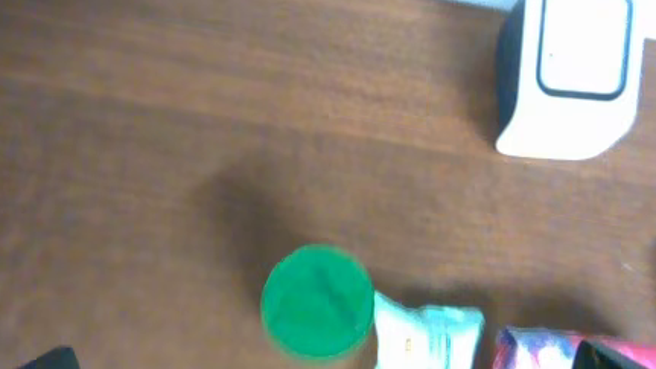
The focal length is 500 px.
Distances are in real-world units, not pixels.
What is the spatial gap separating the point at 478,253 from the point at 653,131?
0.203 m

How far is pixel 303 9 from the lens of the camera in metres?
0.440

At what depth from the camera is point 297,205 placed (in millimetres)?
387

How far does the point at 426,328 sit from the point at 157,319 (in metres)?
0.190

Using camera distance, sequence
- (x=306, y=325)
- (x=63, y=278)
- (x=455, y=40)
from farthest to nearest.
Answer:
1. (x=455, y=40)
2. (x=63, y=278)
3. (x=306, y=325)

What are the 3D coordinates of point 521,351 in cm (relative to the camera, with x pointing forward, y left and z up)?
(31.8, -12.6, -10.9)

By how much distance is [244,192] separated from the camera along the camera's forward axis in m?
0.386

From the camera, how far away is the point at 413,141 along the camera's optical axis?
16.19 inches

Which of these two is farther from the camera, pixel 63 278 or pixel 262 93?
pixel 262 93

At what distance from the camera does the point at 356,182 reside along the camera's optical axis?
39.7 centimetres

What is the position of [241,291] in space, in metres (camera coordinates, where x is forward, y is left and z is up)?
(0.364, 0.064, -0.079)

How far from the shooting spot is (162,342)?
0.349 meters

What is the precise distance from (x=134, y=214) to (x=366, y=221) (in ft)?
0.580

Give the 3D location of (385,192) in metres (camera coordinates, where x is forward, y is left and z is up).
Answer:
(0.396, -0.046, -0.007)

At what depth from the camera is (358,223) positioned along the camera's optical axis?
38.6cm

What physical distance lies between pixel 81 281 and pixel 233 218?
0.386ft

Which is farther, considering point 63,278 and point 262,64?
point 262,64

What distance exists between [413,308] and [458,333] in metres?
0.048

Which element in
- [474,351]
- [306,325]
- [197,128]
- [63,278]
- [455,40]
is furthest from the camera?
[455,40]

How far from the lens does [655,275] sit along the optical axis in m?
0.394

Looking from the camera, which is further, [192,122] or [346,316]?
[192,122]

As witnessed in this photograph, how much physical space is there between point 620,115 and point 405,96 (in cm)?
16.2

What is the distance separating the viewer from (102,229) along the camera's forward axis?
1.210ft
